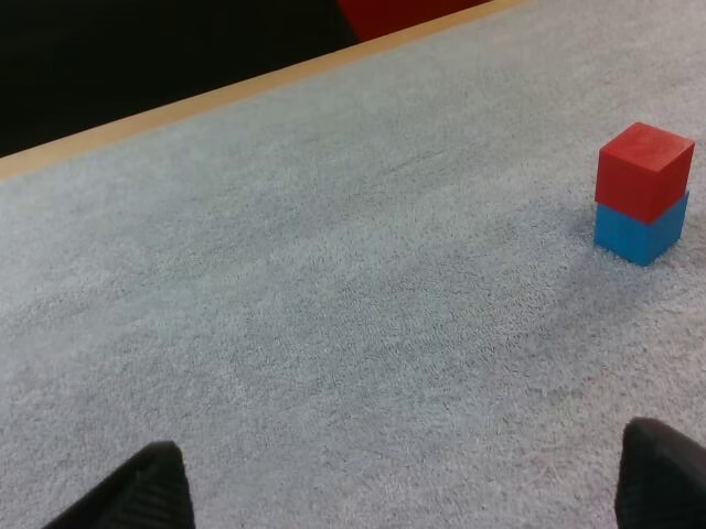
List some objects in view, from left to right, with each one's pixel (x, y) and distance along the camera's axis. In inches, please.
- blue cube: [640, 243]; 16.7 in
- red cube: [643, 171]; 15.3 in

